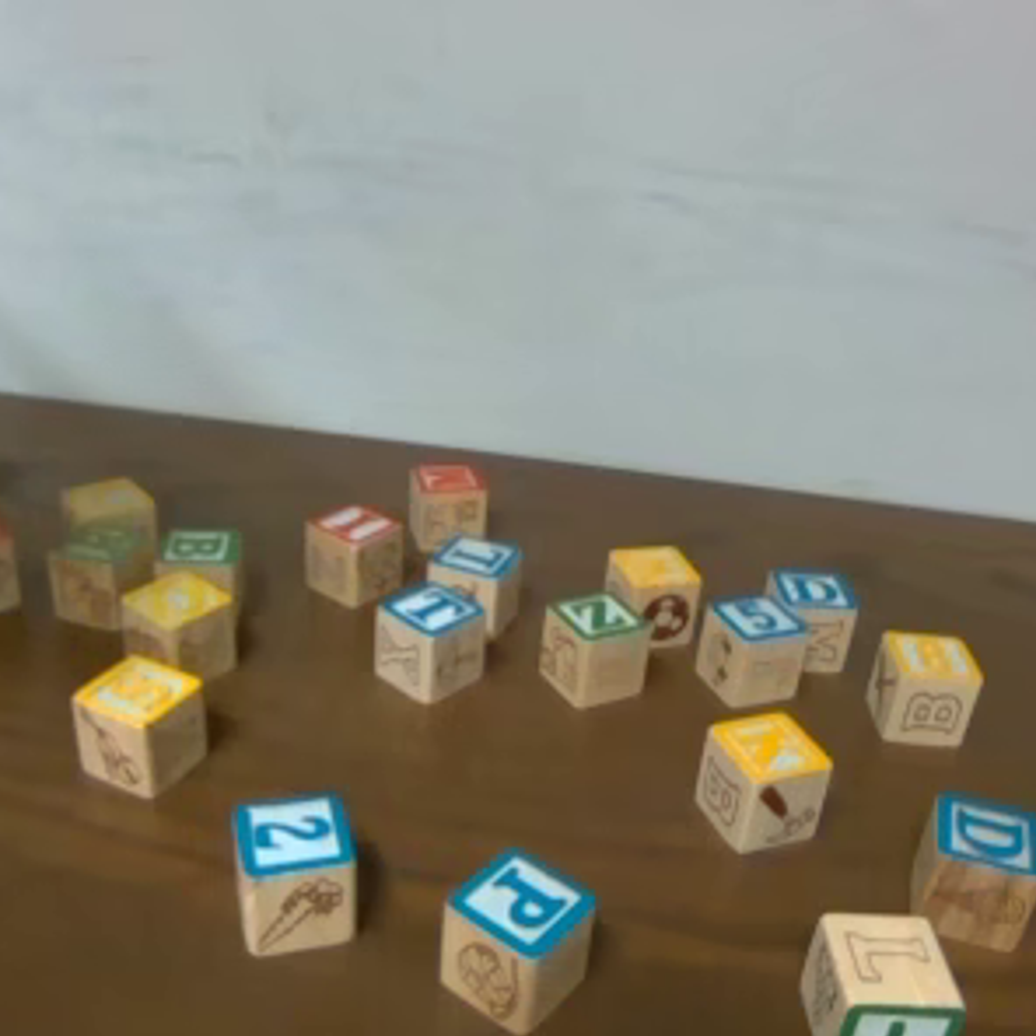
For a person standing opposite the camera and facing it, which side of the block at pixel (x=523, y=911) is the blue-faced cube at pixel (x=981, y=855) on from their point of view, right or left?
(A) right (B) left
(B)
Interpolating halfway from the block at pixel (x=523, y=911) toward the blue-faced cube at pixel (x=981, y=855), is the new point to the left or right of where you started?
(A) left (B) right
(B)
